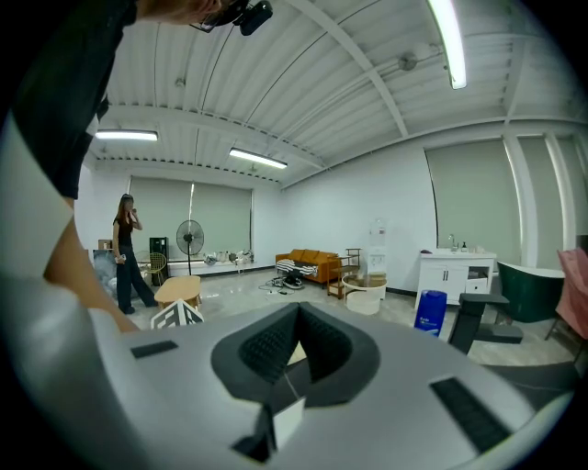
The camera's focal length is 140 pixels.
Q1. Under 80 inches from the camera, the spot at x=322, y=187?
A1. no

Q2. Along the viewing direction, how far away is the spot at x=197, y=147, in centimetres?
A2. Approximately 231.1 centimetres.

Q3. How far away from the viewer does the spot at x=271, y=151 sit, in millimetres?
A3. I'd estimate 2899 millimetres.

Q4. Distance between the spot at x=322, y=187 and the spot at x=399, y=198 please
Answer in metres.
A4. Roughly 1.975 metres in a straight line.

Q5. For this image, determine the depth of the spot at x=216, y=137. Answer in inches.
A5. Estimated at 84.0 inches.

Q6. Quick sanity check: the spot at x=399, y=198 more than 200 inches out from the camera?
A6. no

